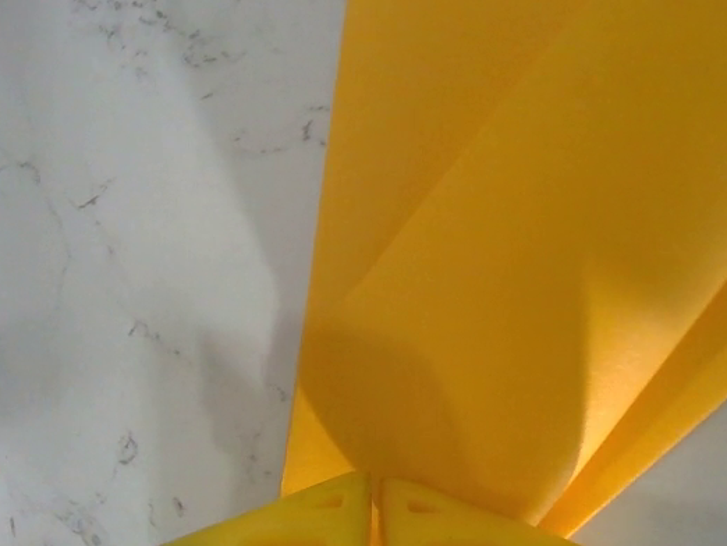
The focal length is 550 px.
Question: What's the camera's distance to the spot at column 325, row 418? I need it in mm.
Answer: 98 millimeters.

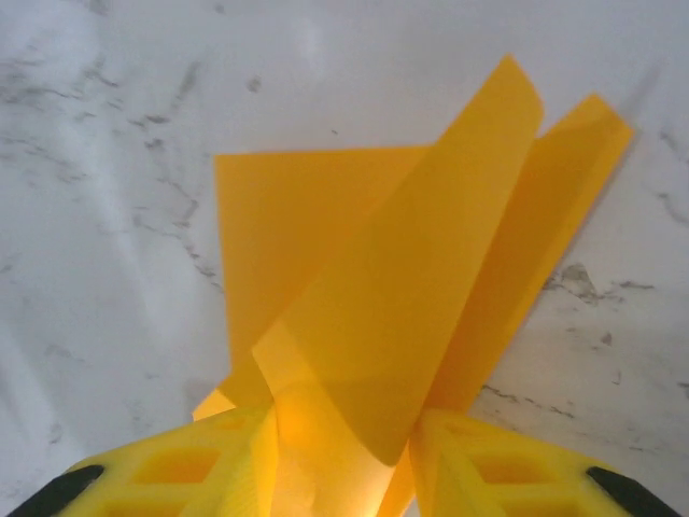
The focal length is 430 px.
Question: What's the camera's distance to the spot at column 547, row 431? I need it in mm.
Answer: 85 millimeters.

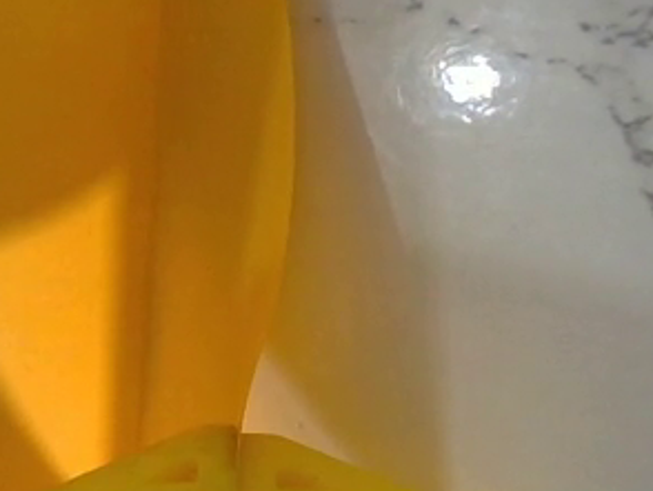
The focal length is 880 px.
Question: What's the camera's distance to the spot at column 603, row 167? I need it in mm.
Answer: 74 millimeters.

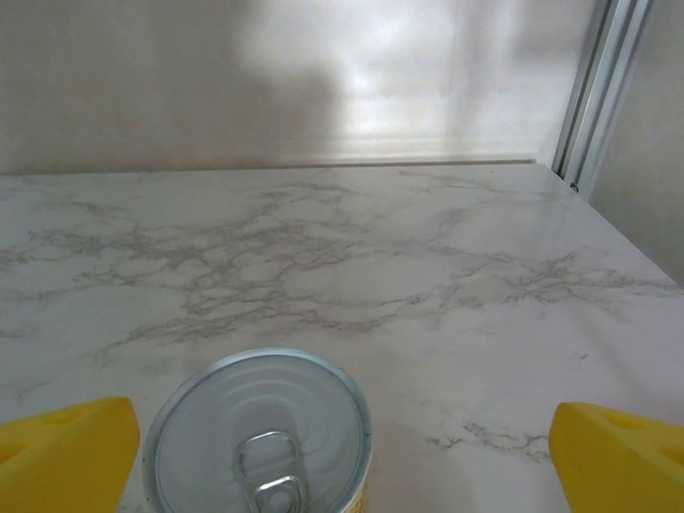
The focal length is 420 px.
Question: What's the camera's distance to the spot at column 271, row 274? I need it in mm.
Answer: 316 millimeters.

